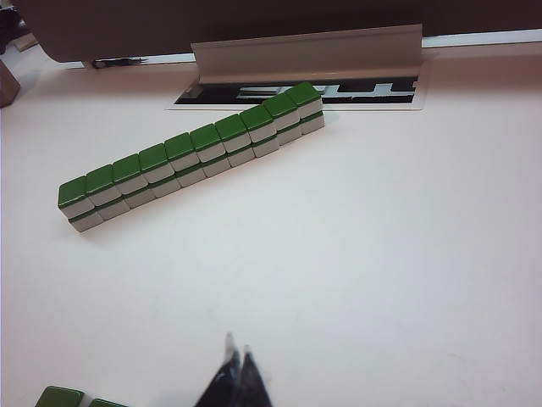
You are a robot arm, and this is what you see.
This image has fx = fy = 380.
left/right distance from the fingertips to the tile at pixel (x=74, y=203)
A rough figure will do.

Left: 23 cm

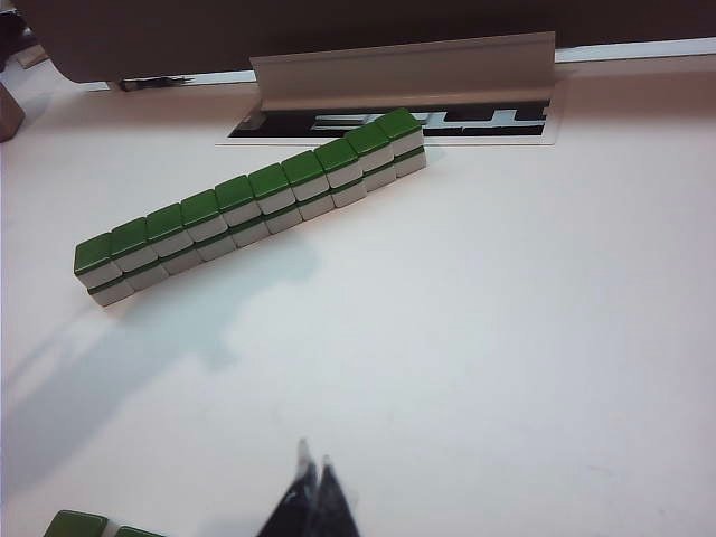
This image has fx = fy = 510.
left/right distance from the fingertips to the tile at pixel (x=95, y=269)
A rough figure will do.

Left: 23 cm

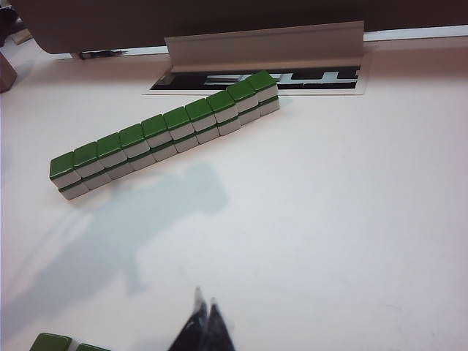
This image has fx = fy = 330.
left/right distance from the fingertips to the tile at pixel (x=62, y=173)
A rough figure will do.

Left: 23 cm

